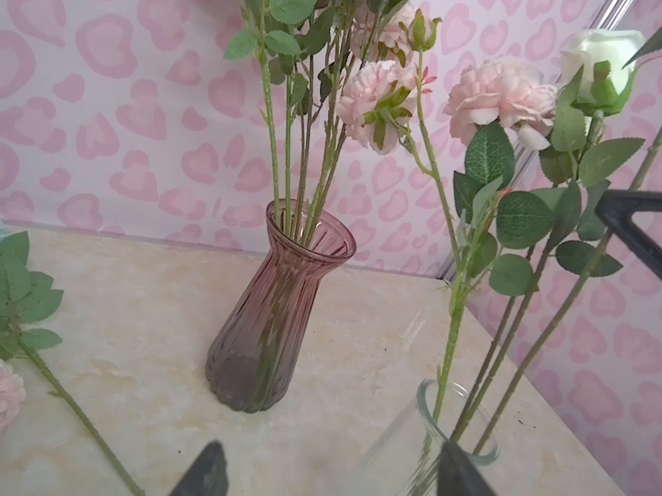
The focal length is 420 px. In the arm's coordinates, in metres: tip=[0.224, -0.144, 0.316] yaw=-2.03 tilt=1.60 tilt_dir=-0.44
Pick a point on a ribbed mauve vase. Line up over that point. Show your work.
Ribbed mauve vase: pixel (259, 340)
Going straight down, the gripper lands: below the image
Offset right in the image ≈ 0.020 m
Offset up in the image ≈ 0.284 m
Image right, in the arm's axes = (cos(yaw), sin(yaw)) = (cos(-2.03), sin(-2.03)) = (-0.443, -0.896)
Image up, in the arm's axes = (-sin(yaw), cos(yaw)) = (0.896, -0.443)
Move = offset right * image right + offset up * image up = 0.020 * (-0.443, -0.896) + 0.284 * (0.896, -0.443) = (0.246, -0.144) m
Target = tip + move = (0.224, -0.144) + (0.246, -0.144) = (0.470, -0.288) m
Length of the move = sqrt(0.246^2 + (-0.144)^2) = 0.285 m
Lined up before the move (within 0.02 m)? 0.285 >= 0.02, so no
